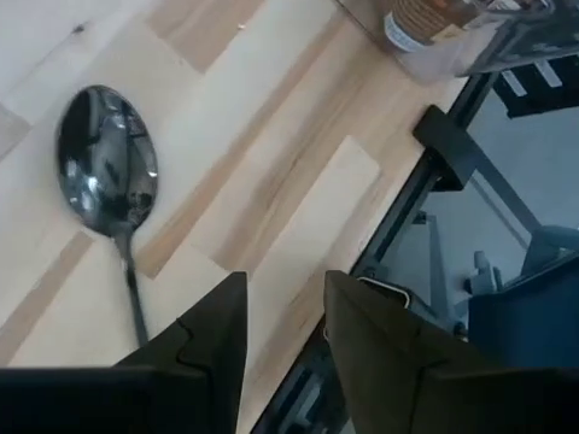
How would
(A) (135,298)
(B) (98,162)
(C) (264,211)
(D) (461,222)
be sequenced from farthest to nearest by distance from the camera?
(D) (461,222) > (C) (264,211) > (A) (135,298) > (B) (98,162)

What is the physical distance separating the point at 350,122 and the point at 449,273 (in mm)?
1346

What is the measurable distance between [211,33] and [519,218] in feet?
5.617

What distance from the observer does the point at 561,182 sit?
1741 mm

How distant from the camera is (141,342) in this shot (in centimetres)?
19.2

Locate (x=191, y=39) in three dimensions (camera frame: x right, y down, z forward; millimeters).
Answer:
(-51, -92, 199)

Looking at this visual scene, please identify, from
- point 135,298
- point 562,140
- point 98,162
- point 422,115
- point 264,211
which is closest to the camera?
point 98,162

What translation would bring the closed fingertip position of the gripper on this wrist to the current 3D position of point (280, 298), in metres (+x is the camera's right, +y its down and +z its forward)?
(-0.006, 0.027, 0.119)

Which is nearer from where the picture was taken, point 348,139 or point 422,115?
point 348,139

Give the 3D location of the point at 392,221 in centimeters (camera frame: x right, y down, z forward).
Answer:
(6.7, 0.3, 26.4)

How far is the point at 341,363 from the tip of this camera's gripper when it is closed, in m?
0.025

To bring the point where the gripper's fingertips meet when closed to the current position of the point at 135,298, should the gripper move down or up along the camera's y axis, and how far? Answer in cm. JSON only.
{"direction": "down", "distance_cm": 2.1}

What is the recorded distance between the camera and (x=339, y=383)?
0.705 feet

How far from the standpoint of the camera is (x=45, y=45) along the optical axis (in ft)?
0.554

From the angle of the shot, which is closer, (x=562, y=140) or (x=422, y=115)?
(x=422, y=115)

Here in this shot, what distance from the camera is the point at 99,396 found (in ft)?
0.109

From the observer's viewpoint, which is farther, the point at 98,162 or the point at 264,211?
the point at 264,211

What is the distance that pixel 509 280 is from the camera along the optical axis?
34.59 inches

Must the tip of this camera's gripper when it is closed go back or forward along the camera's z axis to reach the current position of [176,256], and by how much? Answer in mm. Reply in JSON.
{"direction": "forward", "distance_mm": 90}

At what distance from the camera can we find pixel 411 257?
0.273 metres

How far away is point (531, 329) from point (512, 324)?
0.053 m

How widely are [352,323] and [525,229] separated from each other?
1.816 meters

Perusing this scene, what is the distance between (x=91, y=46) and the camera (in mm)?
178

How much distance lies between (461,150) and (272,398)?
206mm

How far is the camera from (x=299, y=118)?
230 millimetres

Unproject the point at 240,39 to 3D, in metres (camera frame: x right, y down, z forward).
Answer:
(-0.027, -0.097, 0.212)

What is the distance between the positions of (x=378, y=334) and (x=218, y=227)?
14.8 cm
